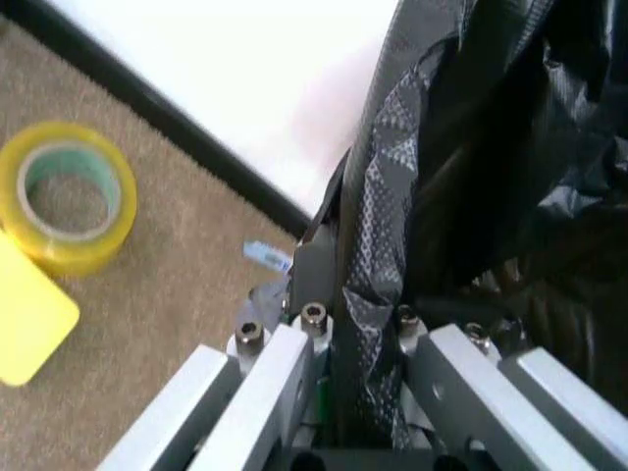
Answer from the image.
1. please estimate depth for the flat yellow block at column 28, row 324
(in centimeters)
28.6 cm
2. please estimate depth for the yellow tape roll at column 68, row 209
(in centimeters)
34.2 cm
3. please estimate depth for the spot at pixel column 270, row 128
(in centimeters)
41.2 cm
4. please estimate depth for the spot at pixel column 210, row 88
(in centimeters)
38.4 cm
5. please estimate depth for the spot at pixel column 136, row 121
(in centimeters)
42.2 cm
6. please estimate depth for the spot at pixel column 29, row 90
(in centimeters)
35.2 cm
